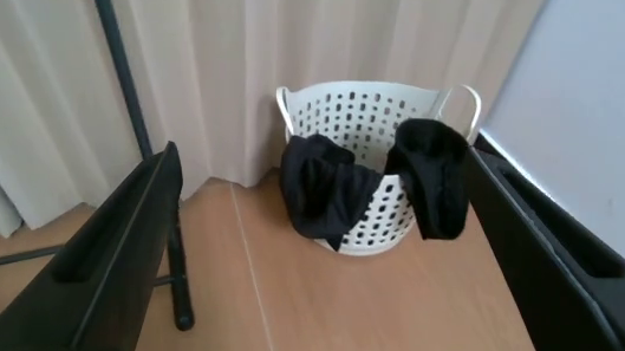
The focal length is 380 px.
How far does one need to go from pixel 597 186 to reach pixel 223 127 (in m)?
0.93

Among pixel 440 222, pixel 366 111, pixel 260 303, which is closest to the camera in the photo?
pixel 440 222

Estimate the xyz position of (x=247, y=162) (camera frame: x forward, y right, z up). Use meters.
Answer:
(1.061, -0.178, 0.035)

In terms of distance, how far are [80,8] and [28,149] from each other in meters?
0.34

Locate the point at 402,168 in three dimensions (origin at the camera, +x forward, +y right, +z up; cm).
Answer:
(77.5, 17.8, 1.4)

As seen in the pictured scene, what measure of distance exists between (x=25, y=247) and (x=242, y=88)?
2.230ft

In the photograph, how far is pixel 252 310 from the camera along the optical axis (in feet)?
2.88

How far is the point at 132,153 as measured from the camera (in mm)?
983

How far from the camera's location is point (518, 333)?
890 mm

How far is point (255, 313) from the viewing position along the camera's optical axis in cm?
87.0

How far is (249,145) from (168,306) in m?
0.44

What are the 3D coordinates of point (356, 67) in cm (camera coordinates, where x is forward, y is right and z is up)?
(101.3, 11.4, 27.9)

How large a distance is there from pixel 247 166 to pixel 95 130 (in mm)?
389

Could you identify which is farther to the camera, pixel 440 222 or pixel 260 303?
pixel 260 303

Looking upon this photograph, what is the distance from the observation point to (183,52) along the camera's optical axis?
0.86 metres

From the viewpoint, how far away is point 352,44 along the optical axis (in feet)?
3.18

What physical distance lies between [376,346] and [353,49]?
2.297 feet

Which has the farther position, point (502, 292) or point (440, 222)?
point (502, 292)

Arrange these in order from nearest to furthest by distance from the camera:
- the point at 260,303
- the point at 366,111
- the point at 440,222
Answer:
1. the point at 440,222
2. the point at 260,303
3. the point at 366,111

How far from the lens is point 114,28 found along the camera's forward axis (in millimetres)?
555

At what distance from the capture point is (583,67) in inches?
37.34

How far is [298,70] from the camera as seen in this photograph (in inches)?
37.47
